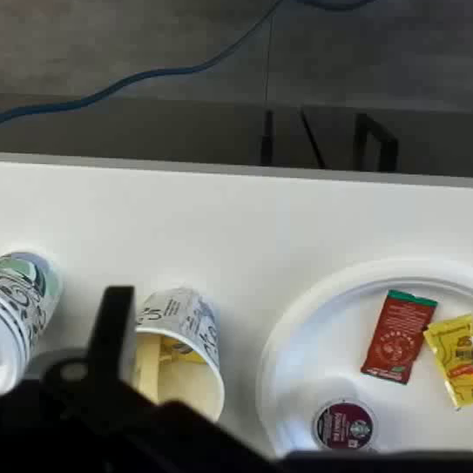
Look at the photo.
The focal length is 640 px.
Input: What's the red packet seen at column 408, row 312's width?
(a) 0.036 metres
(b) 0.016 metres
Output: (a) 0.036 metres
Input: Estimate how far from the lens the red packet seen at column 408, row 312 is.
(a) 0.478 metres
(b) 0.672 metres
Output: (a) 0.478 metres
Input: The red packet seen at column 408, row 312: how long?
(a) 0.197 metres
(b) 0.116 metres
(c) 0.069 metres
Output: (c) 0.069 metres
